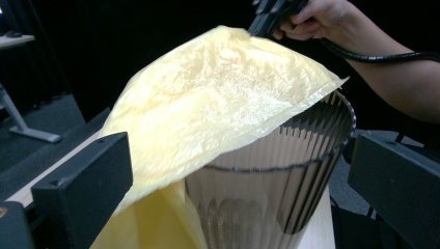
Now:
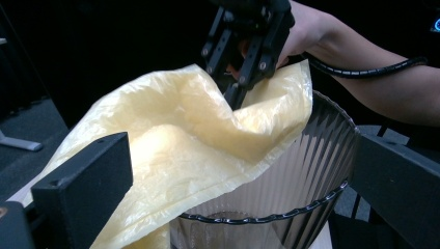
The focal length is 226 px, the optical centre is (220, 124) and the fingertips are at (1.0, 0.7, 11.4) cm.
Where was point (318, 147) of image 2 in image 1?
[323, 143]
